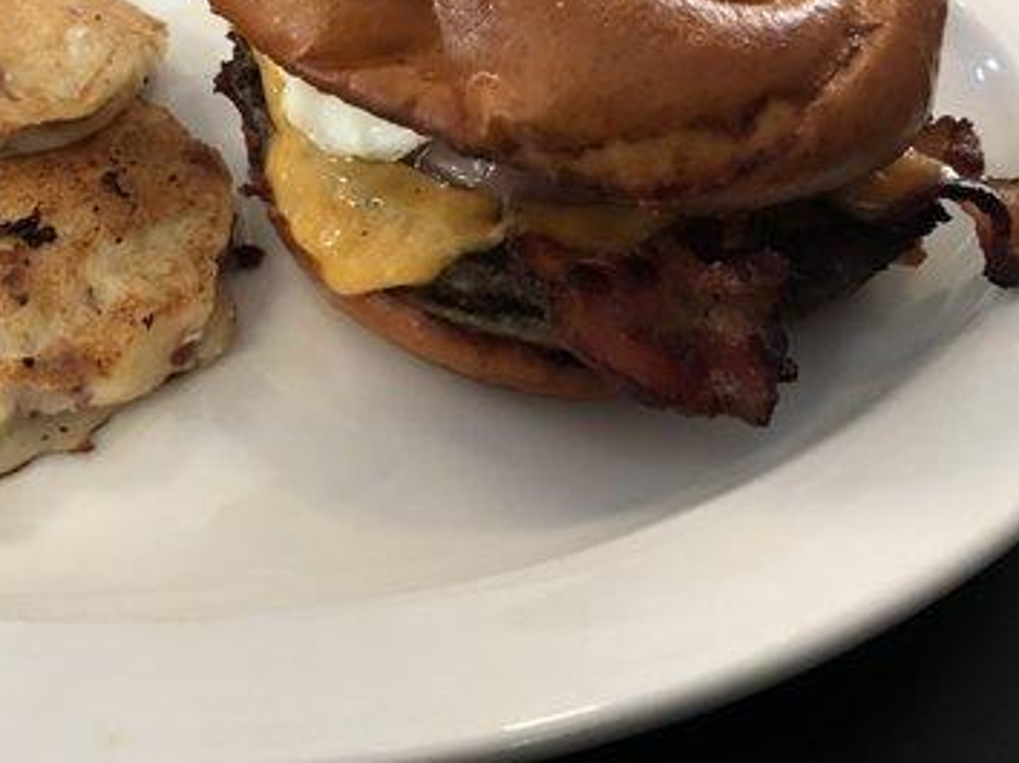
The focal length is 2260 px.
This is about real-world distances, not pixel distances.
[INFO] Euclidean the point at (456,424)–the point at (456,476): 1.1 cm
[INFO] Euclidean the point at (862,102)–the cheese slice at (410,211): 6.9 cm
[INFO] range to the cheese slice at (410,211): 34.5 cm
[INFO] depth to the point at (456,476): 34.8 cm
